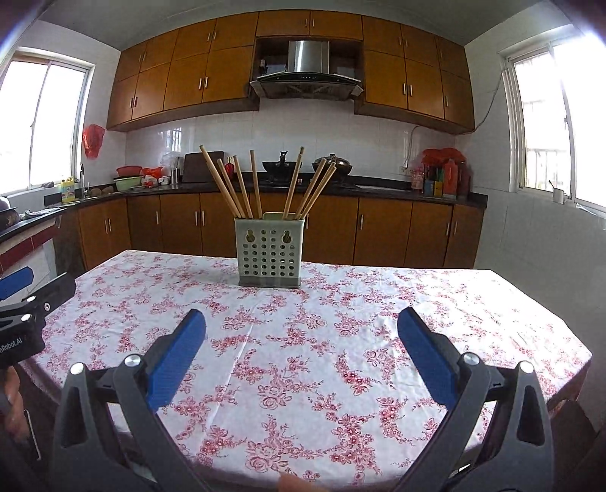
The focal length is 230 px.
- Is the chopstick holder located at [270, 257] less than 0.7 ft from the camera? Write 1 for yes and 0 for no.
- 0
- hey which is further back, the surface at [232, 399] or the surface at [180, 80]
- The surface at [180, 80]
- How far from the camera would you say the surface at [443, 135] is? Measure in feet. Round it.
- 6 ft
